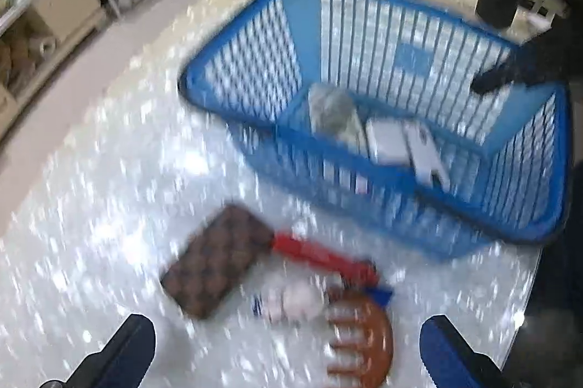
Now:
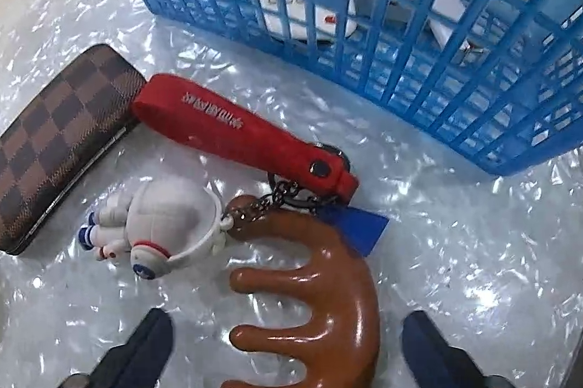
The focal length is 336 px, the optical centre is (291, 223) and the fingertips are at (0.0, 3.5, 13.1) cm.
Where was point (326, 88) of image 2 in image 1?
[361, 224]
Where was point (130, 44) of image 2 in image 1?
[247, 196]
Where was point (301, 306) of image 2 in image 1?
[359, 332]
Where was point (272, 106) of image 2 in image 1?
[335, 236]
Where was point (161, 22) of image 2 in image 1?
[262, 177]
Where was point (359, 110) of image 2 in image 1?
[378, 234]
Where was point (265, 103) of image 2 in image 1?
[332, 234]
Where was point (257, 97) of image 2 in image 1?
[327, 231]
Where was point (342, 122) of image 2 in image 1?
[369, 242]
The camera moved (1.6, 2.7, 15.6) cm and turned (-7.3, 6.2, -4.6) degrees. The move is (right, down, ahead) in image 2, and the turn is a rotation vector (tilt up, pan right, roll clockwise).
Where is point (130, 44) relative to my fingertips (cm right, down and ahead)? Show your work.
Same point in image 1: (247, 196)
Lens distortion: too large to triangulate
Depth ~ 15.1 cm
Right of the camera ~ -8.9 cm
Down from the camera ~ -9.9 cm
Offset = (right, down, depth) - fingertips = (-8.9, -9.9, 15.1) - (0.0, 3.5, 13.1) = (-8.9, -13.4, 2.0) cm
Between the fingers? no
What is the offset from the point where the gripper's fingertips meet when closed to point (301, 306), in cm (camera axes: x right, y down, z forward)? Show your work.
Same point in image 1: (359, 332)
Lens distortion: too large to triangulate
Depth ~ 12.0 cm
Right of the camera = (x - centre x) * depth / focal length = (301 - 291) * 12.0 / 336 = 0.4 cm
Down from the camera = (y - centre y) * depth / focal length = (306 - 223) * 12.0 / 336 = 3.0 cm
Offset = (right, down, depth) - fingertips = (0.4, 3.0, 12.0) - (0.0, 3.5, 13.1) = (0.4, -0.5, -1.1) cm
Between the fingers? yes
